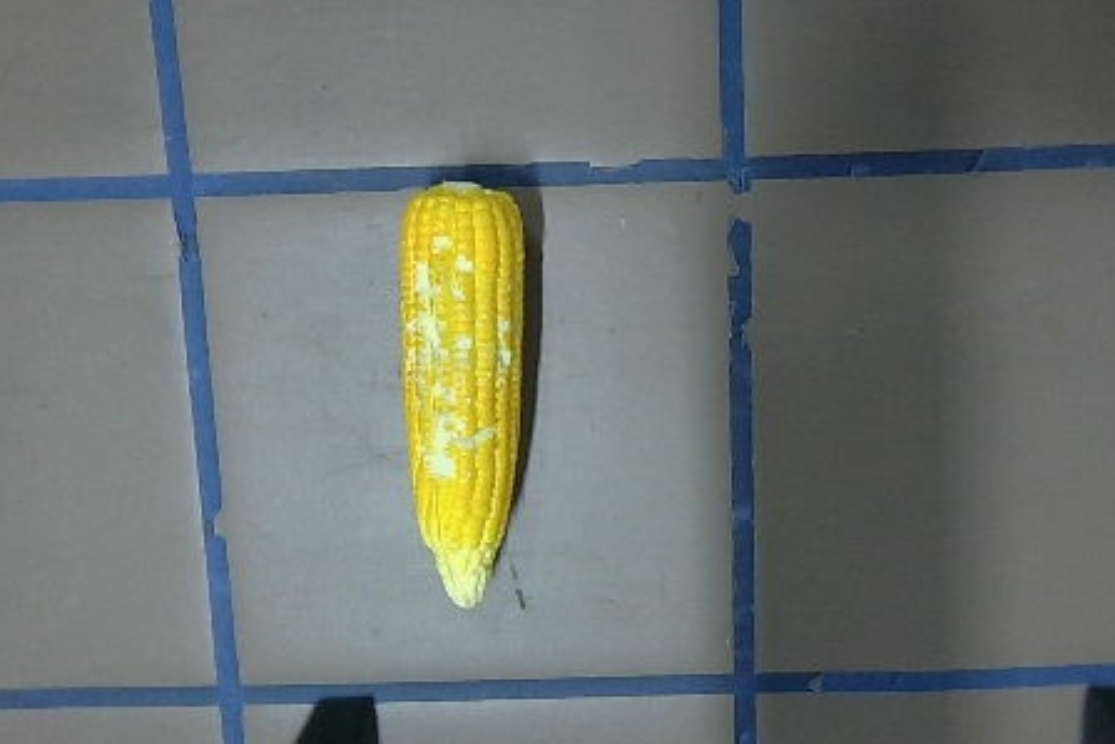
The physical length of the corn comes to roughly 18.2 centimeters.
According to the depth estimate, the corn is 45.3 centimeters from the camera.
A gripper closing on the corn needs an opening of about 4.6 centimeters.
